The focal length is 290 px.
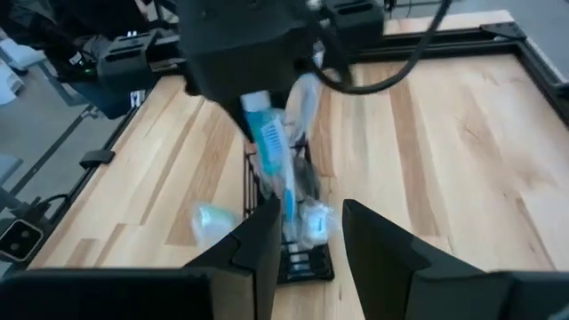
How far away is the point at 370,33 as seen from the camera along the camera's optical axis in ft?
0.59

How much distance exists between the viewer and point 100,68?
17.4 cm

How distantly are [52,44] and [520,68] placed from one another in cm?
95.8

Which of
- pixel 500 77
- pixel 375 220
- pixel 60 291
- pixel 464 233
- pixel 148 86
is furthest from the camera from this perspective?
pixel 500 77

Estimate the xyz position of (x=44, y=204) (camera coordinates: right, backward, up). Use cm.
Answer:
(-35.1, -41.7, -6.4)

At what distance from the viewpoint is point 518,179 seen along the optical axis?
0.36 metres

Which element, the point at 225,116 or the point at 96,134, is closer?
the point at 225,116

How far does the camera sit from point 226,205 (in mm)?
403

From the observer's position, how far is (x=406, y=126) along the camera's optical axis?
448 millimetres

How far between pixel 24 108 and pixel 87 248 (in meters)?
2.69

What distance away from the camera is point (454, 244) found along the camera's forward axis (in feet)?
1.05

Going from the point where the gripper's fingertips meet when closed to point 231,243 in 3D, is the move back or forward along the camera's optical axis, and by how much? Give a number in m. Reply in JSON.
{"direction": "back", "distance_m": 0.040}

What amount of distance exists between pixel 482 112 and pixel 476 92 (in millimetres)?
52

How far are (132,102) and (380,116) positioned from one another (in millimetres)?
498

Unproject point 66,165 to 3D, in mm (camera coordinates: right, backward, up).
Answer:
(-1332, -1746, -29)

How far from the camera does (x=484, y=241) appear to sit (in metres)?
0.32

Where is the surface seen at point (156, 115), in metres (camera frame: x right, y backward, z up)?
(-0.253, -0.570, 0.091)

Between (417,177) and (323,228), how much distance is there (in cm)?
26.5

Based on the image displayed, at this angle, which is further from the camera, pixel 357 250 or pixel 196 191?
pixel 196 191

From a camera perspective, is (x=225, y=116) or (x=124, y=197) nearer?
(x=124, y=197)

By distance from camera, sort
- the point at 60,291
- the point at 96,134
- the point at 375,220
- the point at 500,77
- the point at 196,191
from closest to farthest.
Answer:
the point at 60,291 → the point at 375,220 → the point at 196,191 → the point at 500,77 → the point at 96,134

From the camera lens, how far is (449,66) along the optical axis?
53.2cm

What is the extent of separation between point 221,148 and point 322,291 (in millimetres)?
274

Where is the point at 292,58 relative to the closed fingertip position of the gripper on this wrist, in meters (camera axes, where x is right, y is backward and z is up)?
(-0.007, -0.022, 0.065)

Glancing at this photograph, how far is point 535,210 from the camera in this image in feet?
1.08

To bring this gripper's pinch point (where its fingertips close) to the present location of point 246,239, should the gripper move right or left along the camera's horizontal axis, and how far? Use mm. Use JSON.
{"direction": "left", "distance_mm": 20}

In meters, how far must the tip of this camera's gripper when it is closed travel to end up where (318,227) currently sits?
0.07
